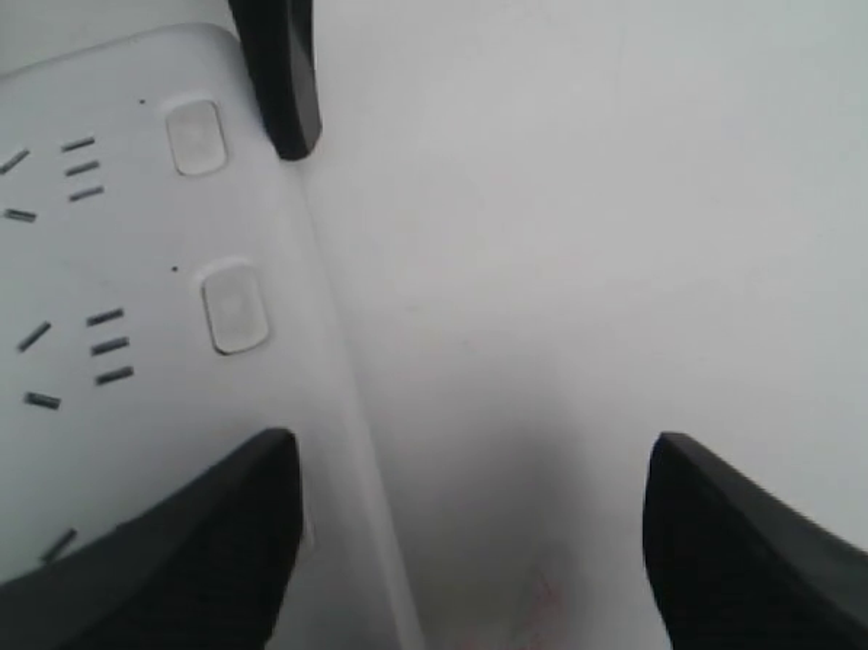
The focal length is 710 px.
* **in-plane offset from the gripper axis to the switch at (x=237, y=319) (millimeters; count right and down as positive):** [-47, -23]
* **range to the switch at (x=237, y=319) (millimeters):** 145
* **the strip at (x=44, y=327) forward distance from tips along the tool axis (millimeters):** 36
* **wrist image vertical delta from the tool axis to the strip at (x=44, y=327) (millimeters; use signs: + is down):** -21
